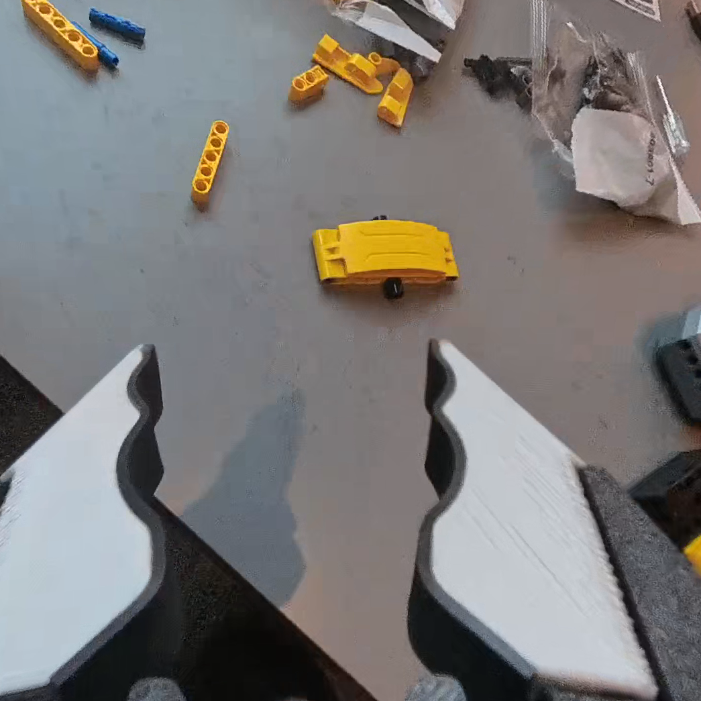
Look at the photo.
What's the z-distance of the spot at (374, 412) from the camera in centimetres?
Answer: approx. 24 centimetres
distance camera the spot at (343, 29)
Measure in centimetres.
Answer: approx. 31 centimetres
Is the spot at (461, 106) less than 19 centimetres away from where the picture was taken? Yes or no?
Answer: no
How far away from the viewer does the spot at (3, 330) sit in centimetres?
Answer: approx. 19 centimetres
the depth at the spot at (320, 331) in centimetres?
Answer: approx. 24 centimetres
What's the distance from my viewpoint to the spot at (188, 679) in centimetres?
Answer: approx. 51 centimetres
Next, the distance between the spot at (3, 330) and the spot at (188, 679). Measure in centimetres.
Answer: approx. 47 centimetres
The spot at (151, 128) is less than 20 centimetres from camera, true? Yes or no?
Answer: no
